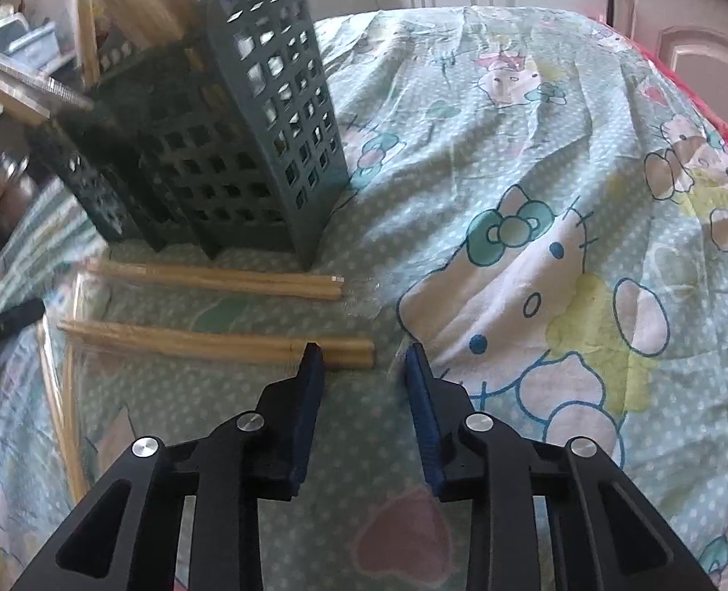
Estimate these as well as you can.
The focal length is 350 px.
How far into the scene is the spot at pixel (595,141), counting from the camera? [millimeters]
160 mm
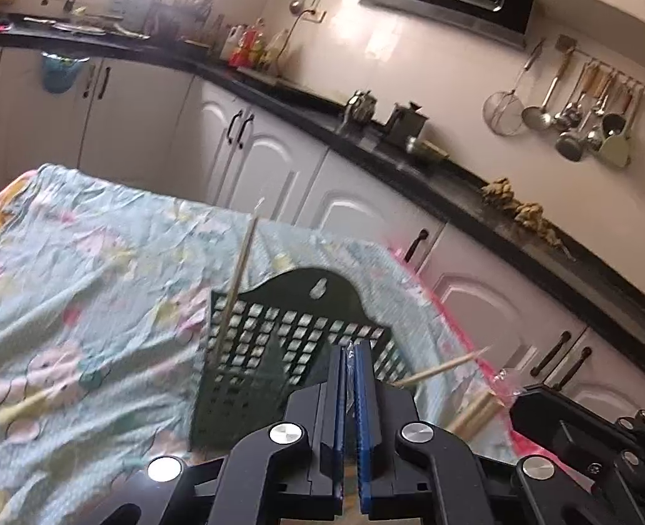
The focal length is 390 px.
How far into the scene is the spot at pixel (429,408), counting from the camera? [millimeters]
453 mm
